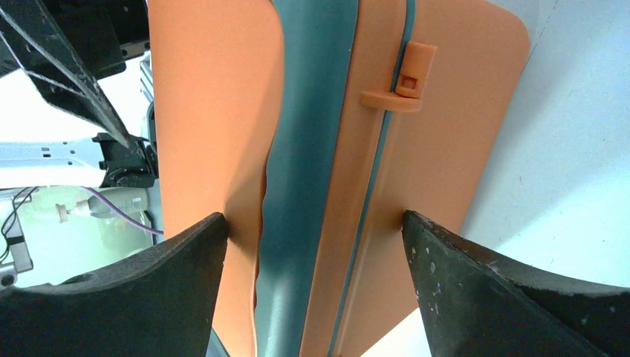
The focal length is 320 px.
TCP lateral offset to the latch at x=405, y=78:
right 3 cm
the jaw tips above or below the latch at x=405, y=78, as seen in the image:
below
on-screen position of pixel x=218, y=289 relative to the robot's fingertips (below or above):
below
